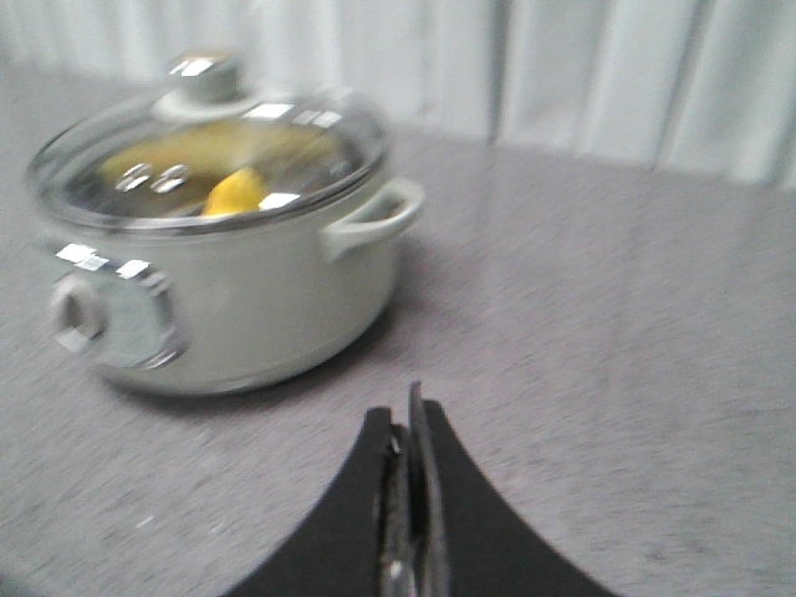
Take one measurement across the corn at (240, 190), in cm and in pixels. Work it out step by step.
Real size ~ 4.2 cm
Edges: (207, 197), (265, 186)
Size in the image = sqrt((265 - 207)**2 + (197 - 186)**2) = 59 px
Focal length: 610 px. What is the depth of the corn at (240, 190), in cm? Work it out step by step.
Depth = focal length * real size / size in the image = 610 * 4.2 / 59 = 43.4 cm
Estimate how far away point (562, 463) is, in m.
0.37
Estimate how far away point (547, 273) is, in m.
0.53
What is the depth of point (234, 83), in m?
0.40
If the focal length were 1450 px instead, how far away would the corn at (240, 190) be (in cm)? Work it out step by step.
Depth = focal length * real size / size in the image = 1450 * 4.2 / 59 = 103.2 cm
